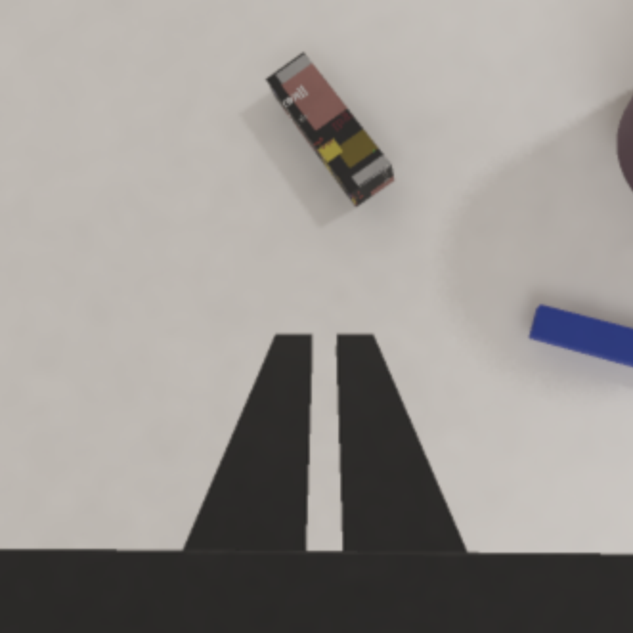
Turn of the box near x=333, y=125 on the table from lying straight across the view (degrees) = 57
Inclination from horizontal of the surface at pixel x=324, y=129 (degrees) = 0
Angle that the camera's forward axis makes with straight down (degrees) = 14
